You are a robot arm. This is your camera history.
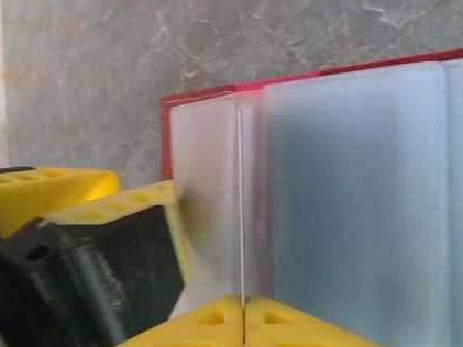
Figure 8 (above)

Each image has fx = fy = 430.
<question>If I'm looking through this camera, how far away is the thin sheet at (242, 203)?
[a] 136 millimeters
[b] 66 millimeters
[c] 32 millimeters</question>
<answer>a</answer>
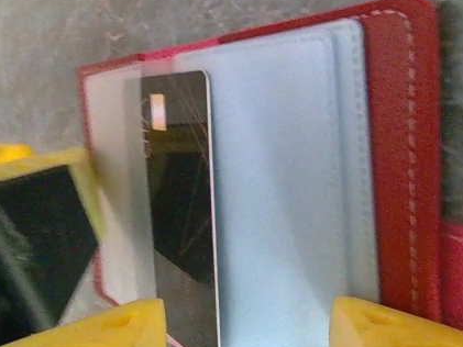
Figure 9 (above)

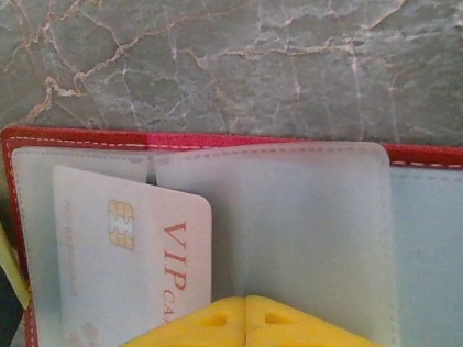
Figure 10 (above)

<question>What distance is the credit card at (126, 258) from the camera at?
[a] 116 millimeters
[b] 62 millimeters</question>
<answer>a</answer>
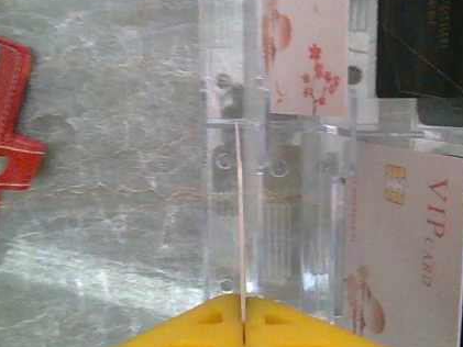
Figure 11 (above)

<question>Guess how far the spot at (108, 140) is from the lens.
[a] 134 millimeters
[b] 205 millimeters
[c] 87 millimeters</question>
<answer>b</answer>
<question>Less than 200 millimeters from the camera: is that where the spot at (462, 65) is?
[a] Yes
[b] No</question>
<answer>a</answer>
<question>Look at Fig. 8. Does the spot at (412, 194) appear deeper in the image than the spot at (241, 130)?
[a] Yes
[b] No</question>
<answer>b</answer>
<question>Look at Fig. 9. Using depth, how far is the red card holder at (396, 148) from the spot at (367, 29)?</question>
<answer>24 millimeters</answer>
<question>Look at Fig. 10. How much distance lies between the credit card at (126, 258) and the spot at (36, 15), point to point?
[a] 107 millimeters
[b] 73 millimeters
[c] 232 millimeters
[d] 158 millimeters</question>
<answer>b</answer>
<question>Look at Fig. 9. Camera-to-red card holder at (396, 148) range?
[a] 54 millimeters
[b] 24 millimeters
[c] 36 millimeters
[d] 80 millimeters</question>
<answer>d</answer>
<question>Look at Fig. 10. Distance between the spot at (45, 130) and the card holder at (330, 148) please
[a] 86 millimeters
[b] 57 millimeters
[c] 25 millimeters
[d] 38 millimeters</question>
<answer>a</answer>
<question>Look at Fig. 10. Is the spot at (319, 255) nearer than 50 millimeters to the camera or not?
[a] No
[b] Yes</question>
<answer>a</answer>
